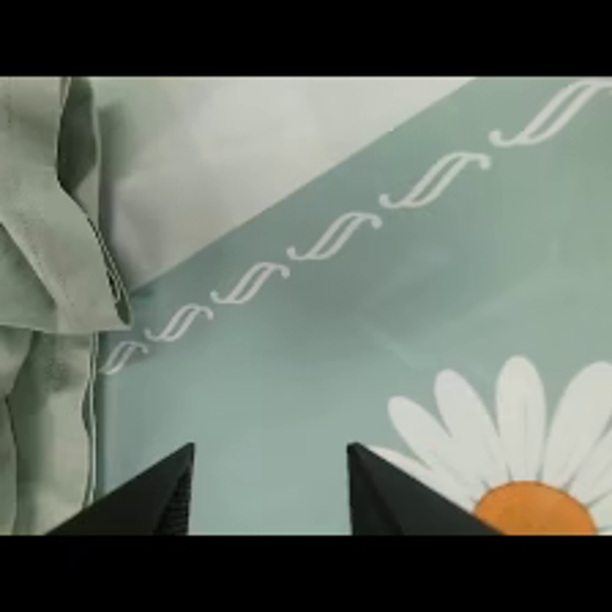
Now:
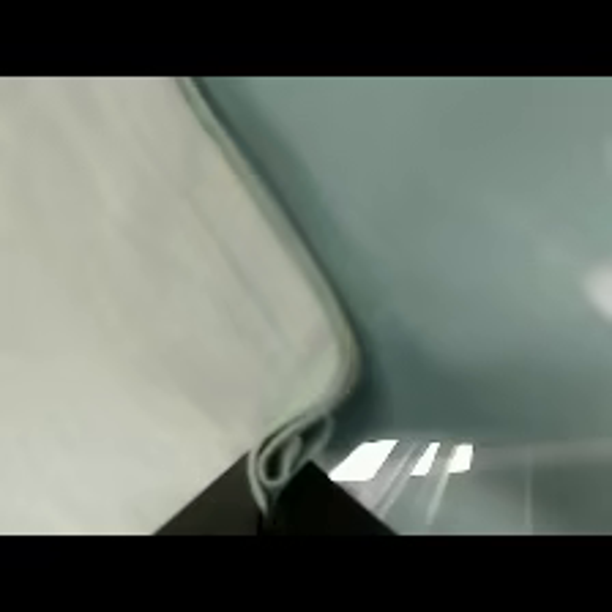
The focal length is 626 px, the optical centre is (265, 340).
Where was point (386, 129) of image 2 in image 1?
[277, 401]
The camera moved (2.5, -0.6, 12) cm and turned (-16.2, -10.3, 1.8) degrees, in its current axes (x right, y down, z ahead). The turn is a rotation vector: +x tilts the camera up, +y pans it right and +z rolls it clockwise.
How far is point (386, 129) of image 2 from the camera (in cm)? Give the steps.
Same point in image 1: (277, 401)
Lens distortion: small
Without the rotation = (277, 401) rotated by (16.2, 10.3, -1.8) degrees = (392, 219)
Shift in y = 219 - 129 = 90 px
Pixels from centre = 219 - 340 = -121 px
Depth = (focal length * move down - pixels from centre * move ahead) / shift = (626 * (-0.6) - (-121) * 12) / 90 = (-375.6 - (-1452)) / 90 = 1076.4 / 90 = 12.0 cm
